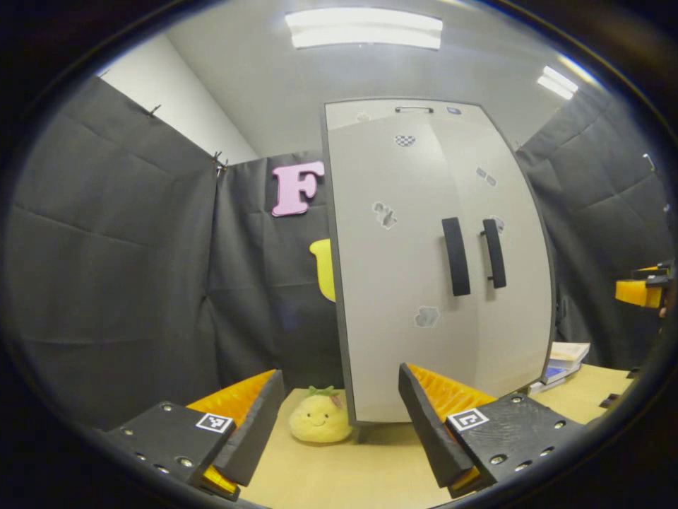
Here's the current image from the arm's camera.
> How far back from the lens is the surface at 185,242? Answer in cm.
Close to 87.8 cm.
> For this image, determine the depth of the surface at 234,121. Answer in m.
That's 2.102 m.
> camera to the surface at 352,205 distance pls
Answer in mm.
Roughly 508 mm.
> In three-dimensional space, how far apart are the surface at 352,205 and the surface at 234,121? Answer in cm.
269.3 cm
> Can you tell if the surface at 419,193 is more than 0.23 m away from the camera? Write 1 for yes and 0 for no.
1
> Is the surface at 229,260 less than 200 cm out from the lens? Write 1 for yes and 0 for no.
1
